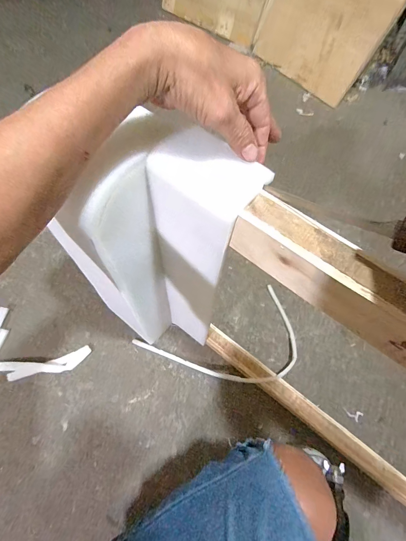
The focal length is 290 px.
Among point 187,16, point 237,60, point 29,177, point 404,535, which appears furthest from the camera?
point 187,16

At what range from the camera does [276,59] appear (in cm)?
129.4

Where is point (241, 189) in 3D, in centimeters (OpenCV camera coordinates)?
(3.5, -7.4, 26.4)

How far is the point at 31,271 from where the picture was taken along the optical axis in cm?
82.9

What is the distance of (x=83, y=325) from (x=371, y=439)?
753mm

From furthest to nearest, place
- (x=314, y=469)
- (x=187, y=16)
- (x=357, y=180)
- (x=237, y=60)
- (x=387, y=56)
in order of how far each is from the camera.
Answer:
(x=187, y=16)
(x=387, y=56)
(x=357, y=180)
(x=314, y=469)
(x=237, y=60)

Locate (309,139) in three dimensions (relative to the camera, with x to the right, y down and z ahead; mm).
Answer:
(404, -495, 1096)

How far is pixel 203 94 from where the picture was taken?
21.4cm

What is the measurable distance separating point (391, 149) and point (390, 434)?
0.980m

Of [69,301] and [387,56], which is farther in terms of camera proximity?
[387,56]

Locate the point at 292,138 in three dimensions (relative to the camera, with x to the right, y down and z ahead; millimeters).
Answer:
(335, -491, 1082)

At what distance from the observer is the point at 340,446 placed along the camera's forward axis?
0.620 metres

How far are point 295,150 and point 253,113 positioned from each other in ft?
2.940

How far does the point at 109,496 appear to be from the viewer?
60.7 cm

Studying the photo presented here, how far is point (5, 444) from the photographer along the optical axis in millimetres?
639

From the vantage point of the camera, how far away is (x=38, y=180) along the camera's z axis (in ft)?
0.636

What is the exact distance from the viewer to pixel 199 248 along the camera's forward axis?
0.349 metres

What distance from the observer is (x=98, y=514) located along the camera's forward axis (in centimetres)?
59.4

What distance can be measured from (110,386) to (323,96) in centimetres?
133.3

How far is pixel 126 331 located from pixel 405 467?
72.1 centimetres

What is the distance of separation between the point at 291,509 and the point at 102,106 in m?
0.385

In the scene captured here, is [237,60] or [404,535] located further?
[404,535]

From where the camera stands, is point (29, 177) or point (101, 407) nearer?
point (29, 177)
